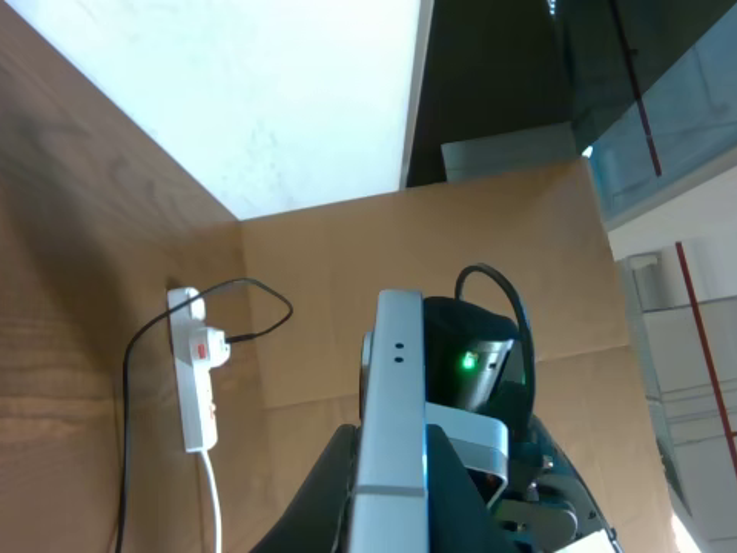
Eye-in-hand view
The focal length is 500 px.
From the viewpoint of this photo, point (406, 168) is 965 mm away.
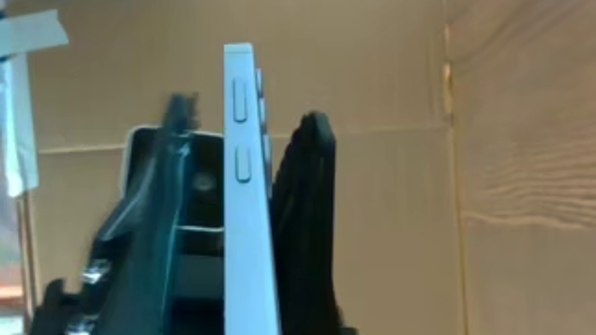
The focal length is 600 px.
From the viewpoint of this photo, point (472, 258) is 798 mm away.
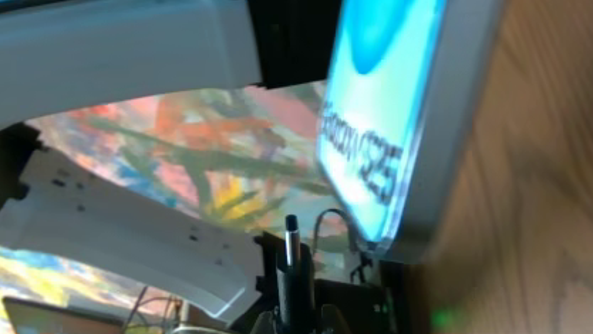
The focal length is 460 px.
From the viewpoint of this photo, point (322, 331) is 82 mm away.
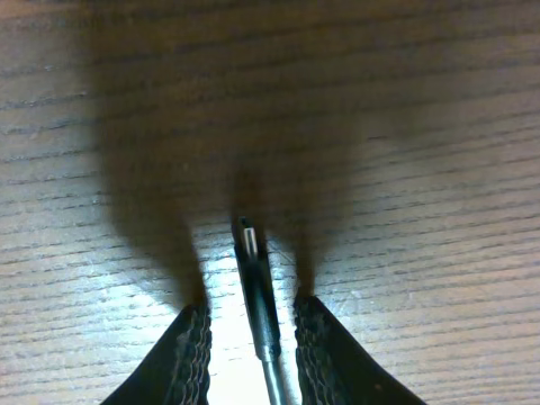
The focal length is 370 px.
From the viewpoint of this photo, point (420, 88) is 75 mm away.
